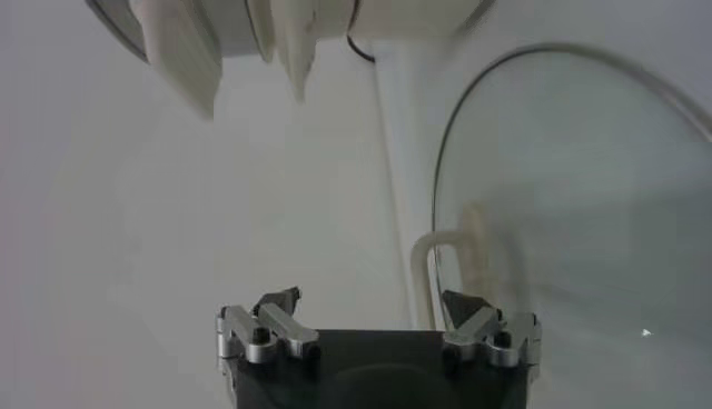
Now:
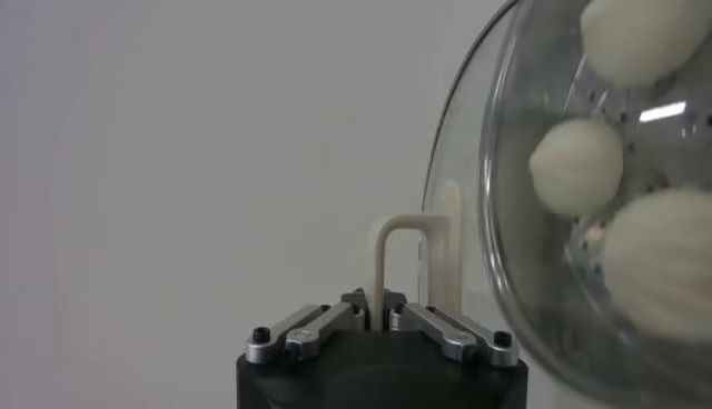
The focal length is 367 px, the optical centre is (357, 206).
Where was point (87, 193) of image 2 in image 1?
out of view
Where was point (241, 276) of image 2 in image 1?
[41, 202]
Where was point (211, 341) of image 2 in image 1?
[19, 277]
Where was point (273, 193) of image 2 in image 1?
[60, 113]
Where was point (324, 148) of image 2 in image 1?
[105, 59]
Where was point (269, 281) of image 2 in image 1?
[73, 202]
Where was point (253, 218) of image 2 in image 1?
[42, 142]
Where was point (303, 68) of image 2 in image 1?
out of view
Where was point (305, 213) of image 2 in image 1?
[99, 127]
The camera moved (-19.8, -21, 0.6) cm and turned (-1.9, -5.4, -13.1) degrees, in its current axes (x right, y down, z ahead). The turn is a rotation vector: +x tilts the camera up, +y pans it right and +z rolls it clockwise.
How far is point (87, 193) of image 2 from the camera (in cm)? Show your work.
Match in image 1: out of view, so can't triangulate
Estimated depth ≈ 50.2 cm
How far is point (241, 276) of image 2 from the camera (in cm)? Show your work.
Match in image 1: (41, 202)
Lens distortion: small
Corrected for the turn = (41, 202) rotated by (1.9, 5.4, 13.1) degrees = (105, 128)
Parallax in y = 128 − 276 = -148 px
Pixels from centre = 128 − 206 = -78 px
Depth = (focal length × move down − pixels from centre × move ahead) ÷ parallax = (367 × (-21) − (-78) × 0.6) ÷ (-148) = (-7707 − (-46.8)) ÷ (-148) = -7660.2 ÷ (-148) = 51.8 cm
